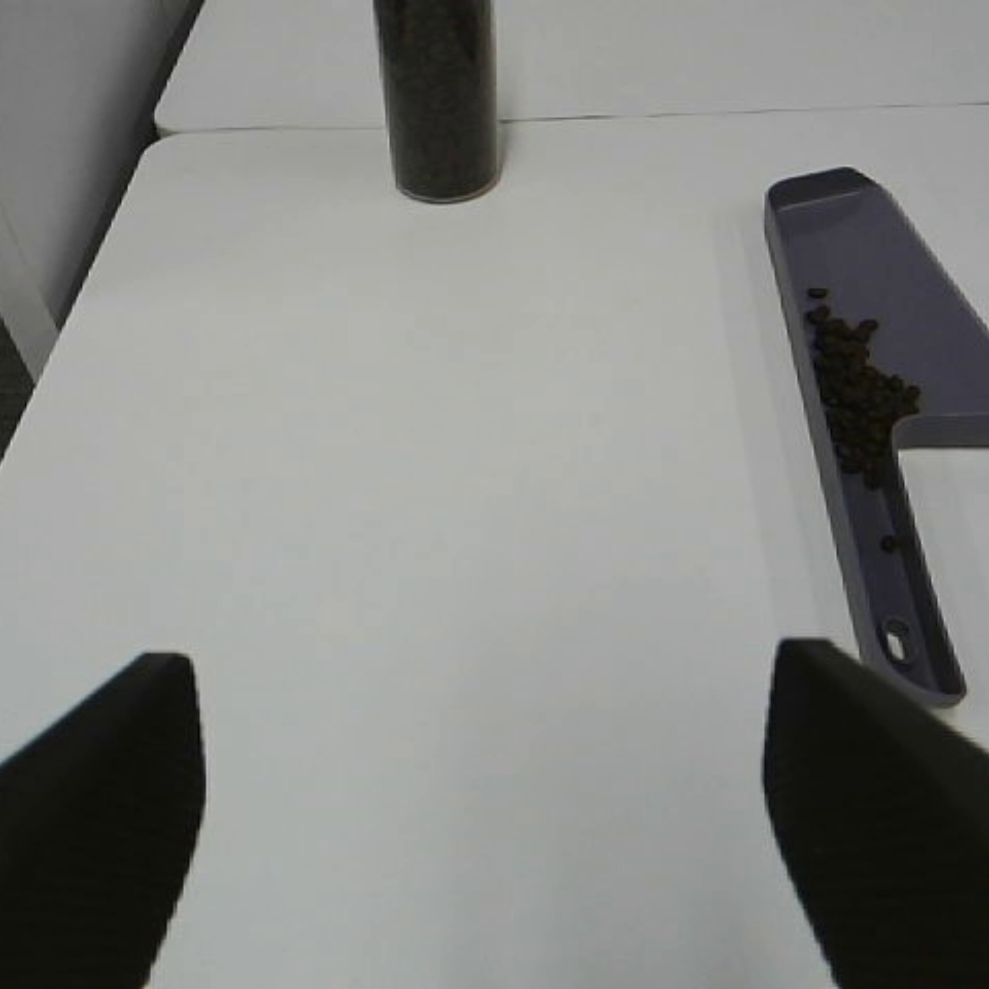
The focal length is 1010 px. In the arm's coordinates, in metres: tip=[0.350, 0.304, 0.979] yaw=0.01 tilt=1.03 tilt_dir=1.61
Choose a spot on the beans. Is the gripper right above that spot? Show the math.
Beans: pixel (862, 402)
Spot straight below the gripper: below the image
Gap right in the image ≈ 0.174 m
Gap up in the image ≈ 0.265 m
Image right, in the arm's axes = (cos(yaw), sin(yaw)) = (cos(0.01), sin(0.01)) = (1.000, 0.010)
Image up, in the arm's axes = (-sin(yaw), cos(yaw)) = (-0.010, 1.000)
Move = gap right × image right + gap up × image up = 0.174 × (1.000, 0.010) + 0.265 × (-0.010, 1.000) = (0.171, 0.267) m
Target = tip + move = (0.350, 0.304) + (0.171, 0.267) = (0.521, 0.571) m
Distance to move = √(0.171² + 0.267²) = 0.317 m
Lined up (within 0.02 m)? 0.317 ≥ 0.02, so no
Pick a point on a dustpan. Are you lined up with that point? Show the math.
Dustpan: pixel (946, 371)
Spot straight below the gripper: below the image
Gap right in the image ≈ 0.220 m
Gap up in the image ≈ 0.287 m
Image right, in the arm's axes = (cos(yaw), sin(yaw)) = (cos(0.01), sin(0.01)) = (1.000, 0.010)
Image up, in the arm's axes = (-sin(yaw), cos(yaw)) = (-0.010, 1.000)
Move = gap right × image right + gap up × image up = 0.220 × (1.000, 0.010) + 0.287 × (-0.010, 1.000) = (0.217, 0.289) m
Target = tip + move = (0.350, 0.304) + (0.217, 0.289) = (0.567, 0.593) m
Distance to move = √(0.217² + 0.289²) = 0.361 m
Lined up (within 0.02 m)? 0.361 ≥ 0.02, so no
